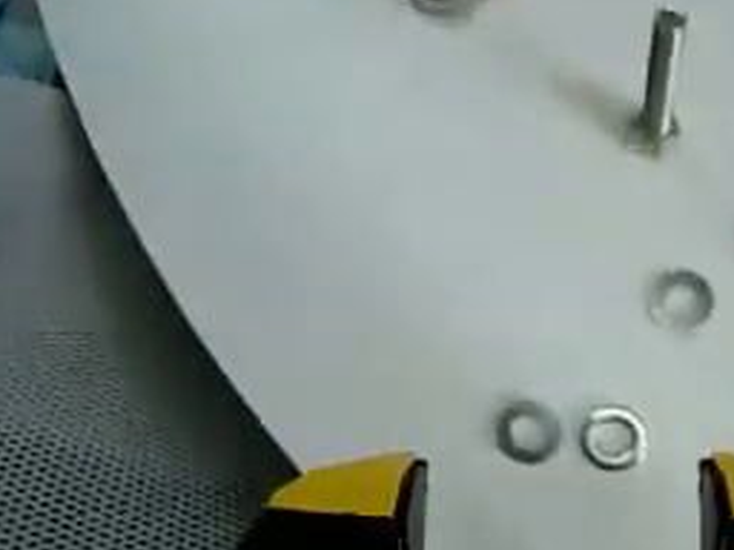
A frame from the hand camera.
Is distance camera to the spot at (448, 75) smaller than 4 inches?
No
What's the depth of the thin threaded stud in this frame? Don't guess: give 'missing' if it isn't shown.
6.1 inches
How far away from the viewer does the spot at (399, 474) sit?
4.1 inches
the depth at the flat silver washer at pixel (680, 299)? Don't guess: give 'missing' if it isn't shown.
6.6 inches
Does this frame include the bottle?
No
